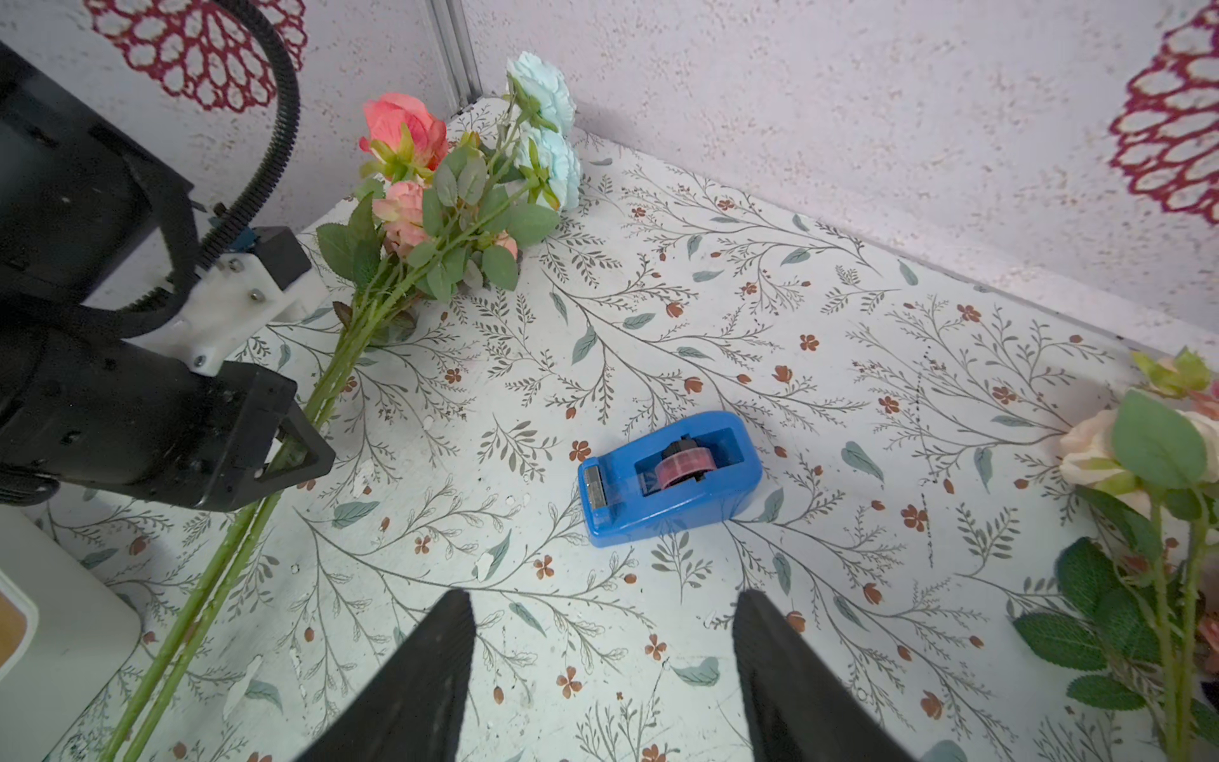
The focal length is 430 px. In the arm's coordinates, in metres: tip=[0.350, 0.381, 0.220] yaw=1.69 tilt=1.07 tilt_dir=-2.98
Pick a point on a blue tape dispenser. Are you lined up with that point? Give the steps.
Blue tape dispenser: pixel (683, 477)
Where the gripper would land if lowered straight down: (629, 662)
Gap right in the image ≈ 0.037 m
Gap up in the image ≈ 0.090 m
Image right, in the arm's axes = (cos(yaw), sin(yaw)) = (cos(1.69), sin(1.69)) = (-0.119, 0.993)
Image up, in the arm's axes = (-sin(yaw), cos(yaw)) = (-0.993, -0.119)
Move = gap right * image right + gap up * image up = 0.037 * (-0.119, 0.993) + 0.090 * (-0.993, -0.119) = (-0.094, 0.026) m
New position = tip + move = (0.350, 0.381) + (-0.094, 0.026) = (0.256, 0.407) m
Distance to move = sqrt((-0.094)^2 + 0.026^2) = 0.098 m
Lined up (within 0.02 m)? 0.098 >= 0.02, so no
